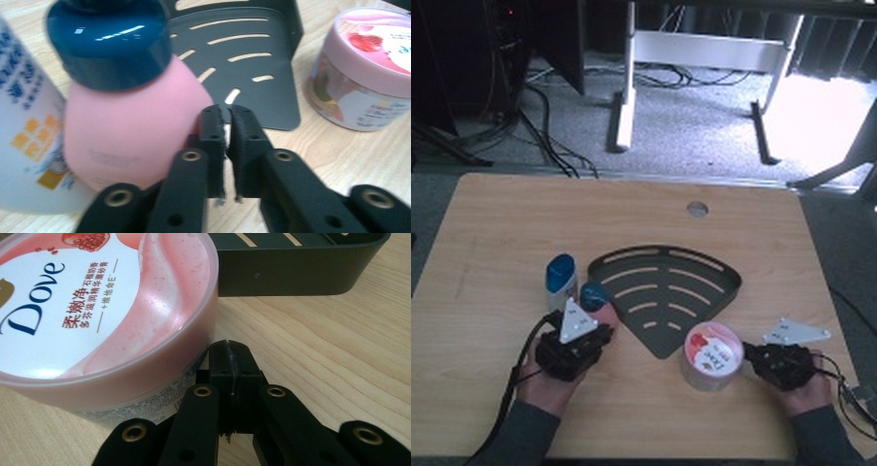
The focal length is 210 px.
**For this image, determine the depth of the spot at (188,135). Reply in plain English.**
About 0.095m from the camera.

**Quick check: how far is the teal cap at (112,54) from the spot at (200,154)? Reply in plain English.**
roughly 0.047m

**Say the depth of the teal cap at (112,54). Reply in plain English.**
Around 0.075m.

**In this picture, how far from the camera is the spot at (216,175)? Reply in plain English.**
It's about 0.081m away.

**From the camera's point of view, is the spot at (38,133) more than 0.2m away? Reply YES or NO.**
NO

